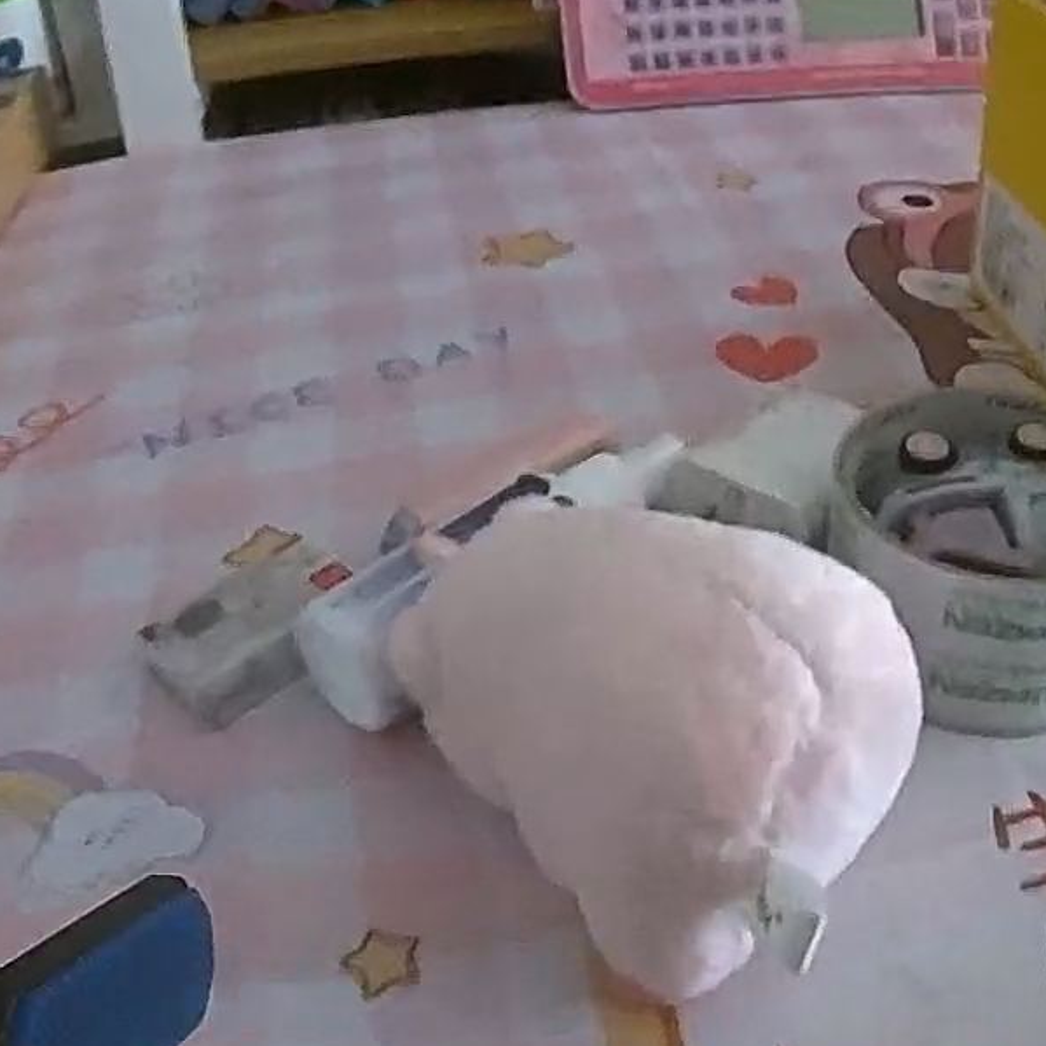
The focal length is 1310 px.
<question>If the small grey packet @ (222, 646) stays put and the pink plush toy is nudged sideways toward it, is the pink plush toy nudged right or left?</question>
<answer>Left</answer>
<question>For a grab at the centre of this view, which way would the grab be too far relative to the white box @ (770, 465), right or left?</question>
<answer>Left</answer>
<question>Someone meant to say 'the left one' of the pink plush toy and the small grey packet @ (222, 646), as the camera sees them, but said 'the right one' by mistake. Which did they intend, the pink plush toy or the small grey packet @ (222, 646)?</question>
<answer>The small grey packet</answer>
